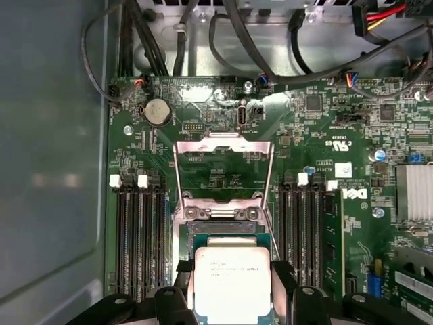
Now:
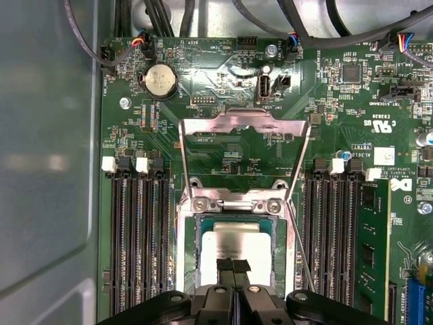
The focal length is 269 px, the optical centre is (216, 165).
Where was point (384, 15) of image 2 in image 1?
[340, 56]
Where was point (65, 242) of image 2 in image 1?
[79, 246]
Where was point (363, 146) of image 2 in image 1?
[326, 162]
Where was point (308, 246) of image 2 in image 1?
[283, 247]
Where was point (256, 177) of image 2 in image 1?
[237, 189]
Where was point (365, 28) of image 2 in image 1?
[323, 66]
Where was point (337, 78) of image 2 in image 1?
[302, 107]
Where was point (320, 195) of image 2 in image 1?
[292, 204]
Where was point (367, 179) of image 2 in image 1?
[327, 189]
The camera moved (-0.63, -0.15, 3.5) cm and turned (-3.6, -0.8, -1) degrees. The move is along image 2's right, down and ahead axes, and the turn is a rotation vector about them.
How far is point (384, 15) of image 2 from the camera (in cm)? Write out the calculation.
Same point in image 1: (340, 56)
Lens distortion: small
With the camera's turn undone = (340, 56) rotated by (3.6, 0.8, 1) degrees = (350, 37)
Disparity in x = 350 - 384 = -34 px
Pixels from centre = 350 - 216 = 134 px
Depth = (focal length * move right - pixels from centre * move ahead) / disparity = (269 * (-0.63) - 134 * 3.5) / (-34) = (-169.47 - 469) / (-34) = -638.47 / (-34) = 18.8 cm
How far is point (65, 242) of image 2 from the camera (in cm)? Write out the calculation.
Same point in image 1: (79, 246)
Lens distortion: small
With the camera's turn undone = (79, 246) rotated by (3.6, 0.8, 1) degrees = (85, 225)
Disparity in x = 85 - 65 = 20 px
Pixels from centre = 85 - 216 = -131 px
Depth = (focal length * move right - pixels from centre * move ahead) / disparity = (269 * (-0.63) - (-131) * 3.5) / 20 = (-169.47 - (-458.5)) / 20 = 289.03 / 20 = 14.5 cm
